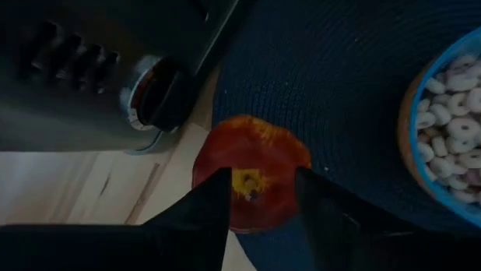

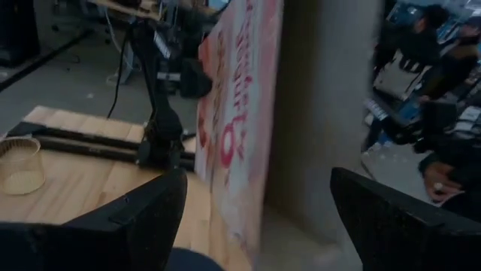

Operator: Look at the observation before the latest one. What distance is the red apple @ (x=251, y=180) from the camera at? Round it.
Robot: 12 cm, roughly.
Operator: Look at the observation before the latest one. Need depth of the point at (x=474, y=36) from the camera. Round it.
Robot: The point at (x=474, y=36) sits about 13 cm away.
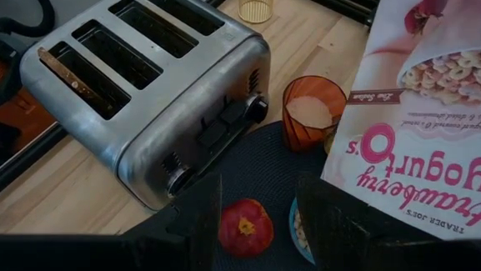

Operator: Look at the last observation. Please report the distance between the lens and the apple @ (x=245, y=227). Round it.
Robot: The depth is 33 cm.
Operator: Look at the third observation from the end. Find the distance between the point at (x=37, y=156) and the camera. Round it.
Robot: It's about 26 cm away.
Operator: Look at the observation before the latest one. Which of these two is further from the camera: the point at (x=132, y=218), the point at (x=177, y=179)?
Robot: I'd go with the point at (x=177, y=179).
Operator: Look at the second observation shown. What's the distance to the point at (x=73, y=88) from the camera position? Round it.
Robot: Estimated at 224 cm.
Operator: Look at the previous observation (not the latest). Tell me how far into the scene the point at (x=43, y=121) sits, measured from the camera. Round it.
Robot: It's about 72 cm away.
